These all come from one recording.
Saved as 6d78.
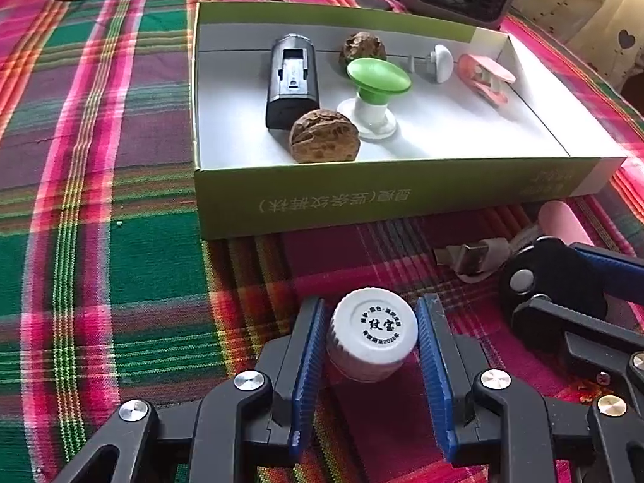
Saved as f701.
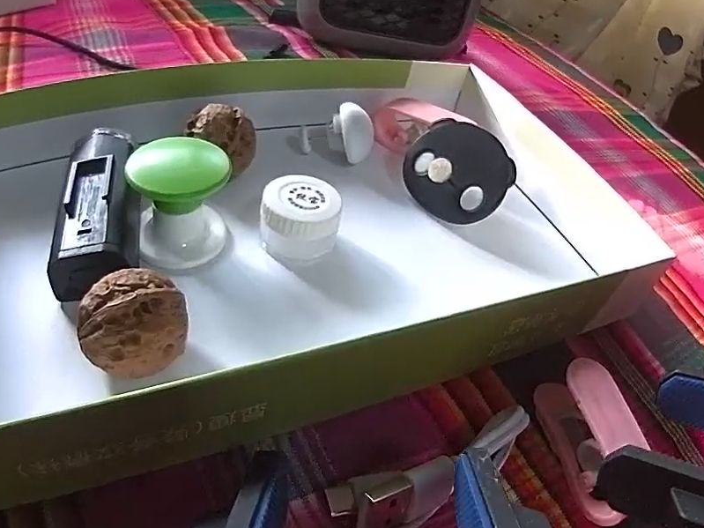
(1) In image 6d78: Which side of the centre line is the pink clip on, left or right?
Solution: Right.
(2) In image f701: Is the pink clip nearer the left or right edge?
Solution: Right.
